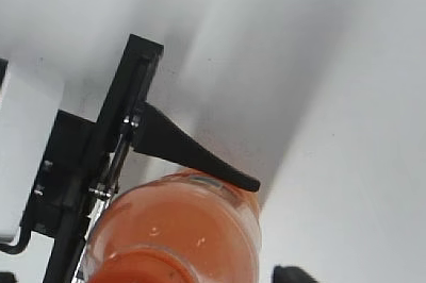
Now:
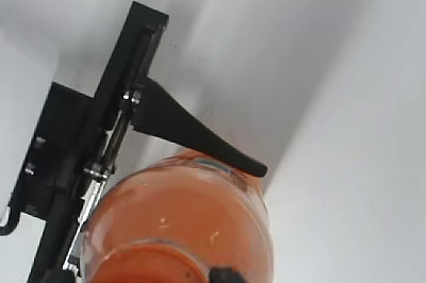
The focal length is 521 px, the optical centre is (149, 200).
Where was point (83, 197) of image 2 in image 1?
[89, 215]
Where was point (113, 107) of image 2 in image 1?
[114, 131]
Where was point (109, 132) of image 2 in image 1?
[111, 154]
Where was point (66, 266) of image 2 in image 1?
[74, 281]
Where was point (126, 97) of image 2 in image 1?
[126, 121]
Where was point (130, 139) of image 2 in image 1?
[132, 161]
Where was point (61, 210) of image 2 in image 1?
[68, 228]
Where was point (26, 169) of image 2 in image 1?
[35, 190]
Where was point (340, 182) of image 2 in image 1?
[333, 195]
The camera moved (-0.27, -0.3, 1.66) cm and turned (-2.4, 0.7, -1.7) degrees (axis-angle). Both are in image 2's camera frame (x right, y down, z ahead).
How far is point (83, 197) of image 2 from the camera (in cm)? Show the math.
In image 1: (89, 215)
Lens distortion: small
Without the rotation = (89, 215) rotated by (2.4, -0.7, 1.7) degrees = (82, 191)
Shift in y = 191 - 197 = -6 px, too small to triangulate
Depth ≈ 24.8 cm
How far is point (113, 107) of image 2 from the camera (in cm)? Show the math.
In image 1: (114, 131)
Lens distortion: small
Without the rotation = (114, 131) rotated by (2.4, -0.7, 1.7) degrees = (110, 107)
Shift in x = 110 - 113 = -3 px, too small to triangulate
Depth ≈ 24.5 cm
